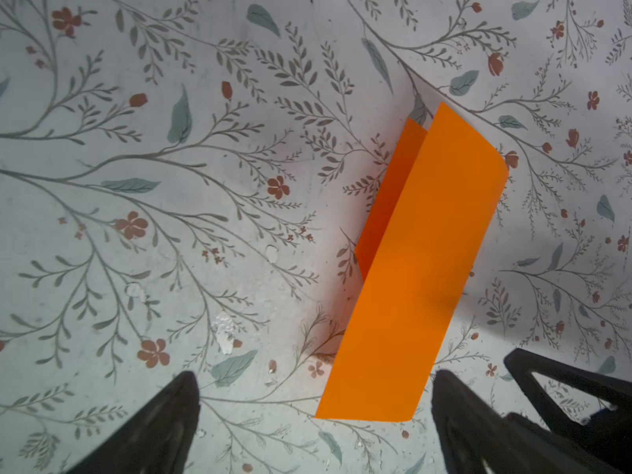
Operator: Work out how far the surface at (348,216) is from the camera's viewpoint. Give it in mm. A rough figure will do. Leave out the unit.
Robot: 194
Operator: Does the surface at (214,383) fall at a range of less than 70 millimeters from the camera?
Robot: No.
Operator: In three-dimensional space, how far apart are the surface at (348,216) and the surface at (214,383)? Give it in mm. A rough figure will do. Leave out the unit.
Robot: 141
Operator: Distance of the surface at (252,408) relative to the surface at (592,163)? Give it in mm. A rough figure will do. Leave out the unit.
Robot: 364
